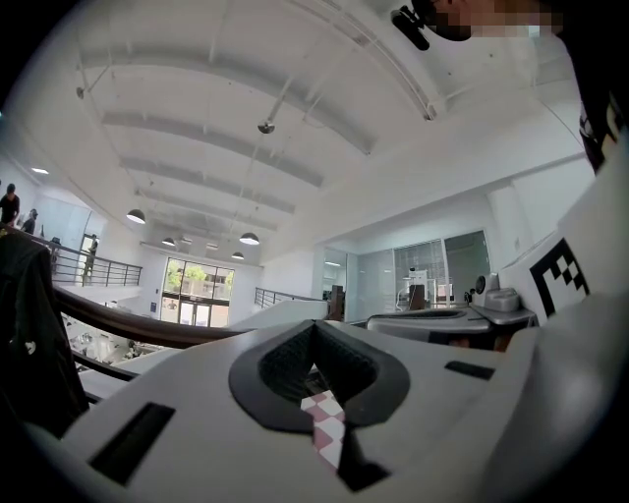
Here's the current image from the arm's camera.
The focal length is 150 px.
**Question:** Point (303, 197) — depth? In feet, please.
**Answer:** 14 ft

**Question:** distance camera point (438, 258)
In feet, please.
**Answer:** 9 ft

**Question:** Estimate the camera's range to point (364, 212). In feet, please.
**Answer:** 8 ft

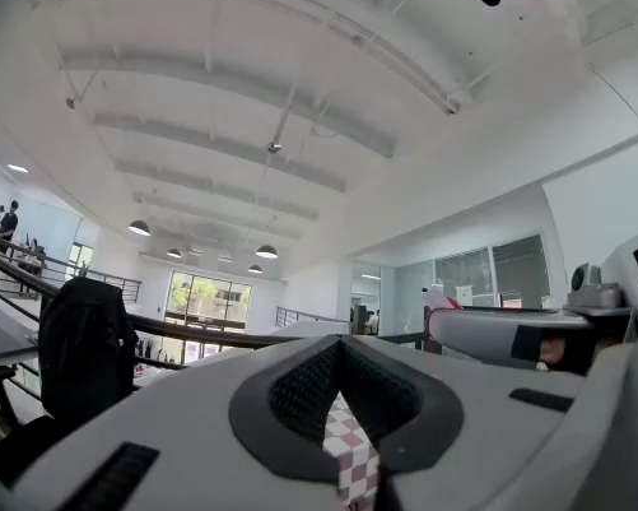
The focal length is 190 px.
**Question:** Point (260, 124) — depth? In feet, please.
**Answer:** 9 ft

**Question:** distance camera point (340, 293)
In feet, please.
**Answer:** 14 ft

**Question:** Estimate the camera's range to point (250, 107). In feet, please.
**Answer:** 8 ft

